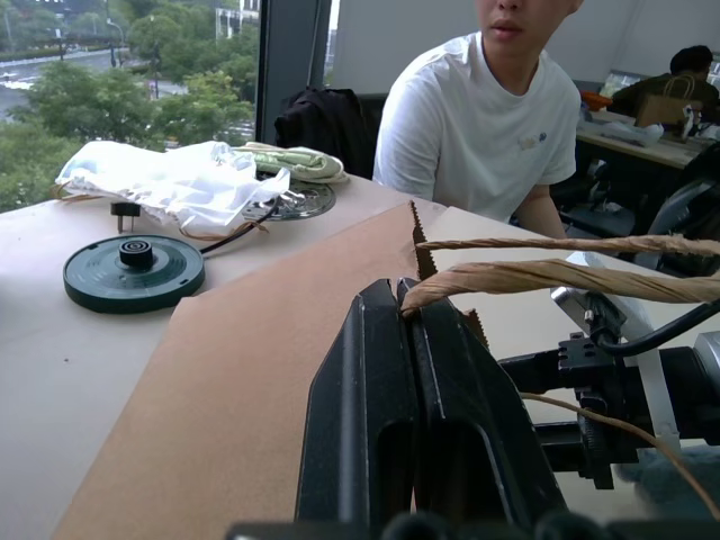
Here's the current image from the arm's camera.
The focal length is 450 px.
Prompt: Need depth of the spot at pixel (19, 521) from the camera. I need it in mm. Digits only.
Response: 218

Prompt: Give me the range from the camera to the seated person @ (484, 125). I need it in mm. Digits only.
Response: 843

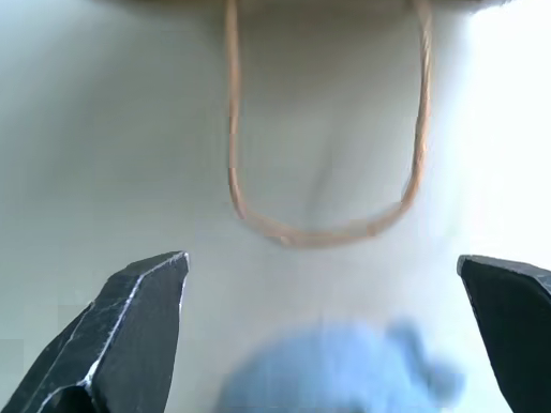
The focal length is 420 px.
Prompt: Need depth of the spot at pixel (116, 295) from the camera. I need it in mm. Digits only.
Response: 72

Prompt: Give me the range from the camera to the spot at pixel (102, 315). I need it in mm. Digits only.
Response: 68

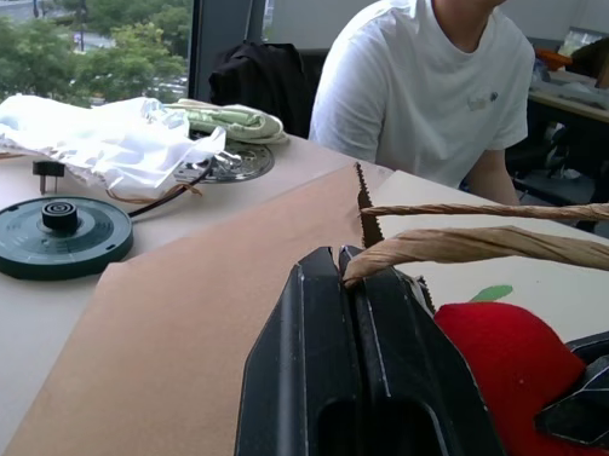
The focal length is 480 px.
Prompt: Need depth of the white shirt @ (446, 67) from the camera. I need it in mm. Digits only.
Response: 850

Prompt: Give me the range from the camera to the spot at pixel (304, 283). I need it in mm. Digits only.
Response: 73

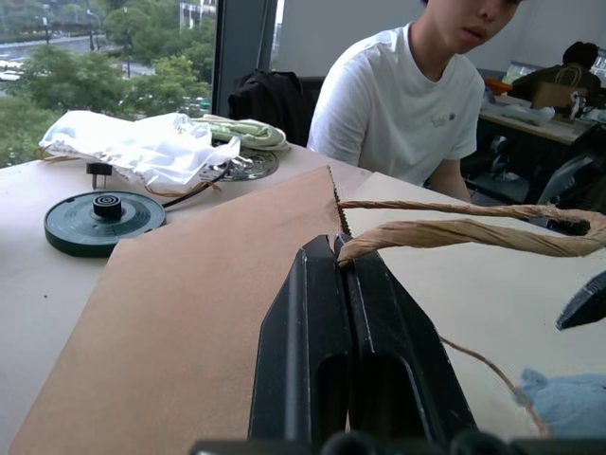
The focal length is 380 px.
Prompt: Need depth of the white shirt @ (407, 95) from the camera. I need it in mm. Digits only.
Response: 833

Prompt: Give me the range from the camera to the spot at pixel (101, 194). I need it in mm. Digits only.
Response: 451

